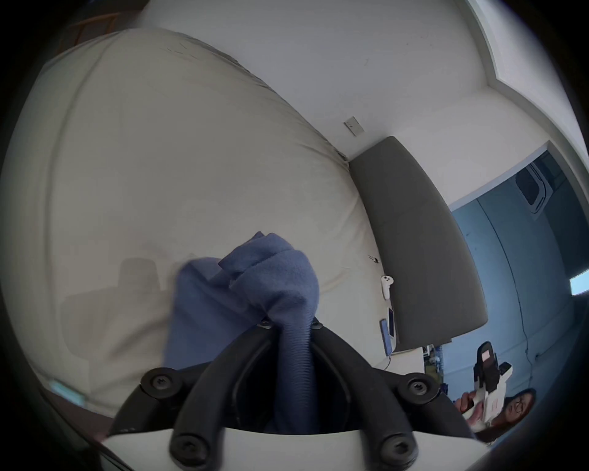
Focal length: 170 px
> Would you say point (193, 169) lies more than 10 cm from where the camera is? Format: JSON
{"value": true}
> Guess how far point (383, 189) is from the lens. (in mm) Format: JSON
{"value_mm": 1084}
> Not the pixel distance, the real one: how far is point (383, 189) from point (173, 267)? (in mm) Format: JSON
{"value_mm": 1232}
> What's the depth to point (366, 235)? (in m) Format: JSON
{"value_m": 0.900}
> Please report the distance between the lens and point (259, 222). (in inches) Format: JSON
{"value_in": 13.8}
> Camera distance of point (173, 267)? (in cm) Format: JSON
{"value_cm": 19.0}
